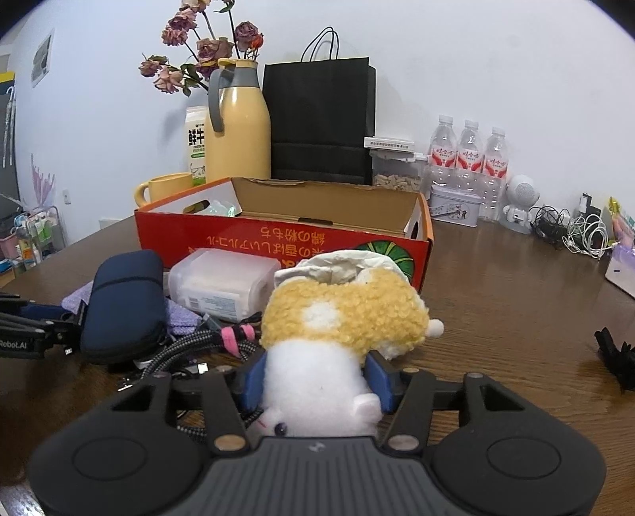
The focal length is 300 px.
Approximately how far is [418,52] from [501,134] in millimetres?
269

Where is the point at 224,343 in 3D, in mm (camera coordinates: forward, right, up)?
(193, -65, -39)

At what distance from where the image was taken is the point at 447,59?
481mm

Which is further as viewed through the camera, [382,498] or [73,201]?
[73,201]

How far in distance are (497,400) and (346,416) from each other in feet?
0.177

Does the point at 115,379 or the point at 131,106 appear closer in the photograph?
the point at 115,379

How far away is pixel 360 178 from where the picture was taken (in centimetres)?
57.9

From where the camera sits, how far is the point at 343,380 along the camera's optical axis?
0.113 meters

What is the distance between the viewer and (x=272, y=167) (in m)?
0.637

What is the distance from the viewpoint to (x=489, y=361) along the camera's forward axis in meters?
0.201

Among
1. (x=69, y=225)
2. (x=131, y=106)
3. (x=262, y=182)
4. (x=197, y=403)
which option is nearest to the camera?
(x=197, y=403)

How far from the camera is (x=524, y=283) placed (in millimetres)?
321

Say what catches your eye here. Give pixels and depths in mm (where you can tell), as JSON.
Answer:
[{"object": "open red cardboard box", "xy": [286, 238], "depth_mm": 254}, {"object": "clear plastic box", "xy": [222, 284]}, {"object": "black clip", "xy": [615, 357]}]

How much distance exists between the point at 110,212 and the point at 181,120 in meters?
0.606

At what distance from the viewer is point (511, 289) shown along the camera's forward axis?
30.7 centimetres

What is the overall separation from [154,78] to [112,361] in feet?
3.414

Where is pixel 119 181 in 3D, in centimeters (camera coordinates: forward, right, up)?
(96.0, -82.4, 43.7)

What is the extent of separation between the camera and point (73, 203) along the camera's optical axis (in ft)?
3.731
